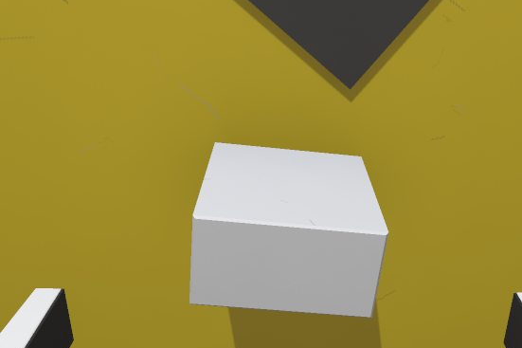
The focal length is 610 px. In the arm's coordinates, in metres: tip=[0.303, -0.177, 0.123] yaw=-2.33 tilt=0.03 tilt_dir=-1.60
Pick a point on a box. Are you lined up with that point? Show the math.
Box: at (286, 232)
Spot straight below the gripper: (287, 231)
Gap right in the image ~ -0.001 m
Gap up in the image ~ -0.001 m
Image right, in the arm's axes = (cos(yaw), sin(yaw)) = (cos(-2.33), sin(-2.33)) = (-0.688, -0.725)
Image up, in the arm's axes = (-sin(yaw), cos(yaw)) = (0.725, -0.688)
Move = gap right * image right + gap up * image up = -0.001 * (-0.688, -0.725) + (-0.001) * (0.725, -0.688) = (0.000, 0.001) m
Goal = tip + move = (0.303, -0.177) + (0.000, 0.001) = (0.303, -0.176) m
Distance to move = sqrt(0.000**2 + 0.001**2) = 0.001 m
Lined up (within 0.02 m)? 0.001 < 0.02, so yes
